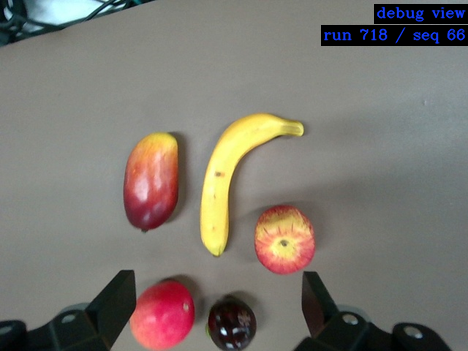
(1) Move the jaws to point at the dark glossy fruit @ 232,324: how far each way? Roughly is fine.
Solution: 1 cm to the right / 12 cm down
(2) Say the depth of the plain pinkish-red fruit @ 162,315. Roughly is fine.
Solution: Approx. 33 cm
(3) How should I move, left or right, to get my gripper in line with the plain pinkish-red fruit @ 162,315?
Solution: Left
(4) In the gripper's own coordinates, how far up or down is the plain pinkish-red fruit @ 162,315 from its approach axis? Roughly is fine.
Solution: 11 cm down
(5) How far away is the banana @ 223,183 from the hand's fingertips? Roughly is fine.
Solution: Approx. 17 cm
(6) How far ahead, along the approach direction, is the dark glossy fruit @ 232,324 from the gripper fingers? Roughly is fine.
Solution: Approx. 16 cm
